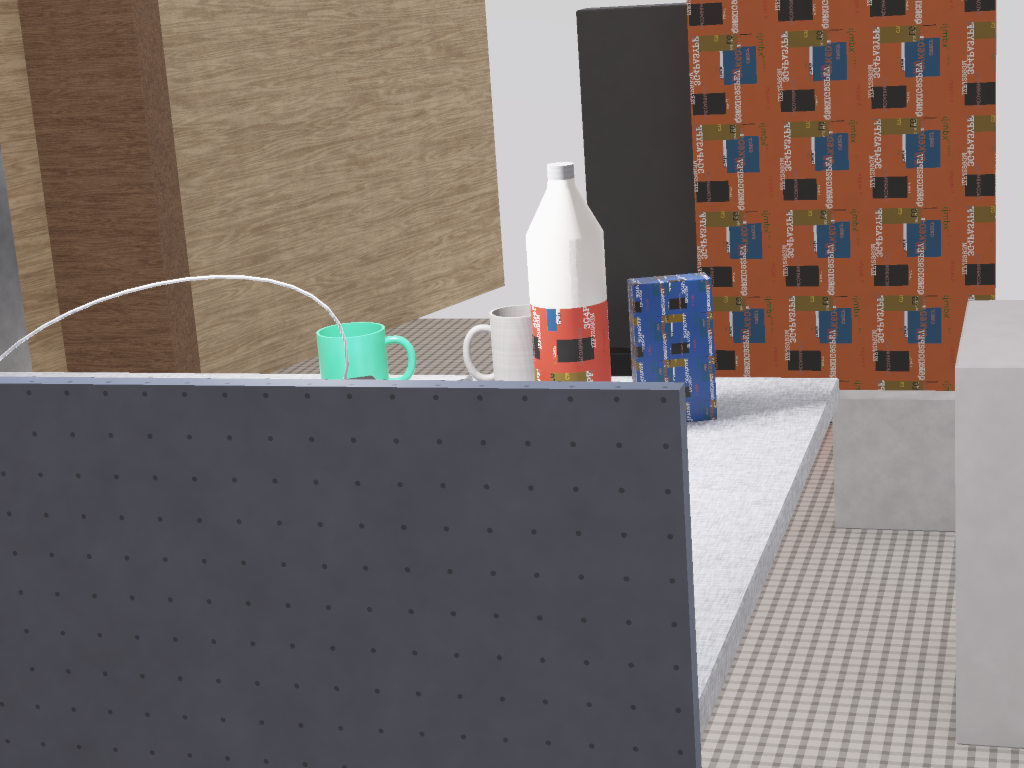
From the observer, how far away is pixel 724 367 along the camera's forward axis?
528.6cm

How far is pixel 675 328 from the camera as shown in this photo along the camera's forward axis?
2.013 m

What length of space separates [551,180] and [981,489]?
1.409m

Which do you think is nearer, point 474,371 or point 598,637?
point 598,637

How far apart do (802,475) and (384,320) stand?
16.682 feet

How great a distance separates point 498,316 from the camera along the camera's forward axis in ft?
7.083

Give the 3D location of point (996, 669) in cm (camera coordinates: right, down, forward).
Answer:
(86.7, 51.1, 313.7)

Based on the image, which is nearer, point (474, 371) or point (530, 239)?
point (530, 239)

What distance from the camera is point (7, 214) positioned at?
444.4 centimetres

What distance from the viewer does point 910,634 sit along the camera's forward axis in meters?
3.692

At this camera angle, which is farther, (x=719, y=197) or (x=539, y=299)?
(x=719, y=197)

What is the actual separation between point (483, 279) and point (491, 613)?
621.0 cm

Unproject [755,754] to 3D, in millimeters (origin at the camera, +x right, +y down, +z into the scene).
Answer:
(447, 679, 3214)

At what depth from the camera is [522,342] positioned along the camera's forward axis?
215.4cm

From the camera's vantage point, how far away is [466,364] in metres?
2.193

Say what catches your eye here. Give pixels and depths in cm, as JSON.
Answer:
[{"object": "bottle", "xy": [567, 285], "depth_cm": 195.3}]

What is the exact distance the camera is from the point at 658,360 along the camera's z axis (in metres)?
2.020

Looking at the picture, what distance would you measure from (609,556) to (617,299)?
4.259 metres
